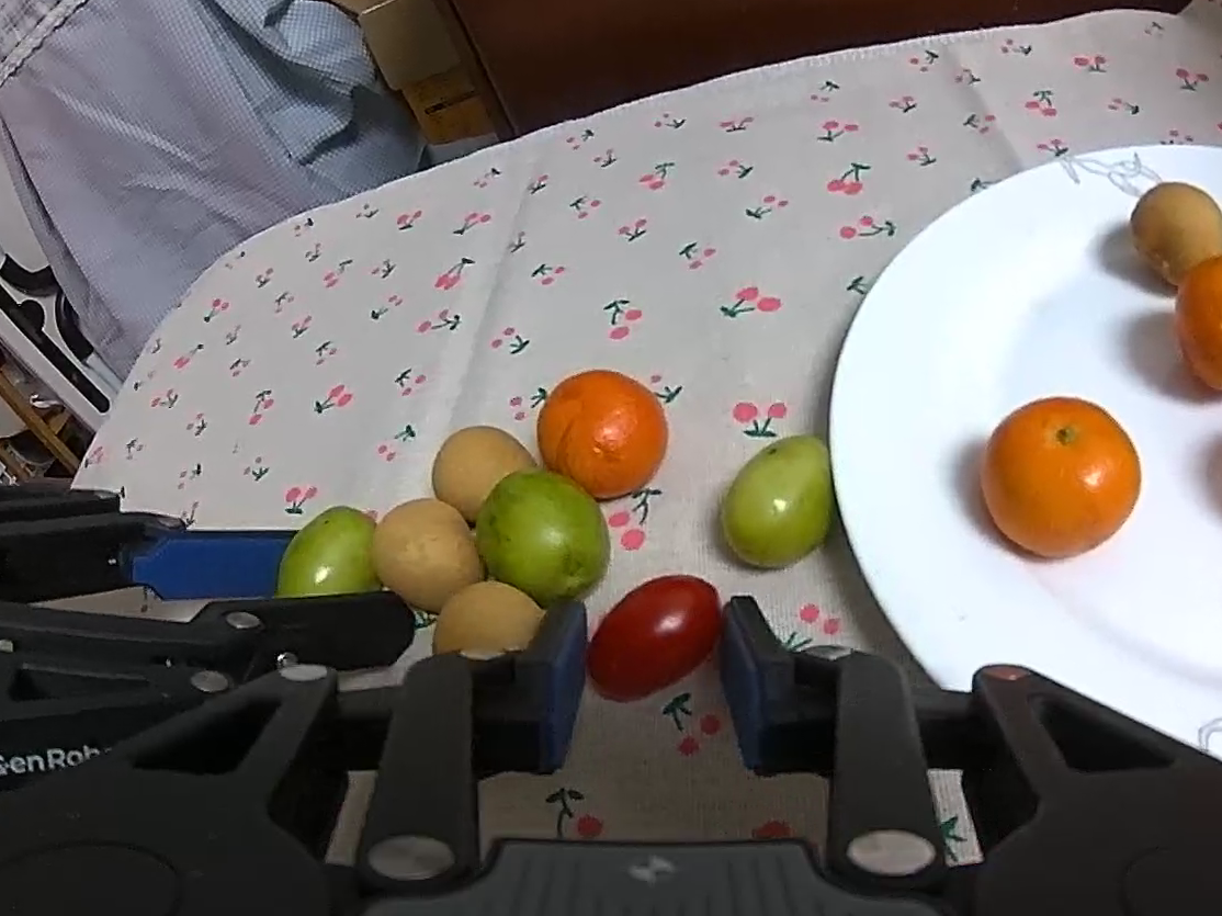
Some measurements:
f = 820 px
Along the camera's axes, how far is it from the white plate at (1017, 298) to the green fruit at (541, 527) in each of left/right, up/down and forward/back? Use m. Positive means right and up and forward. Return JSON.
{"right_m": -0.123, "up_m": -0.056, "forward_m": -0.023}

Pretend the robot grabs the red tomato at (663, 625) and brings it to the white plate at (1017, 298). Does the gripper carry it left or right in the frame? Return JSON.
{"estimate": "right"}

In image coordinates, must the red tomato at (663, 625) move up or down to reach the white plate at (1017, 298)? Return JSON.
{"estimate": "up"}

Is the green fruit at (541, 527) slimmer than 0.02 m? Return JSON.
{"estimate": false}

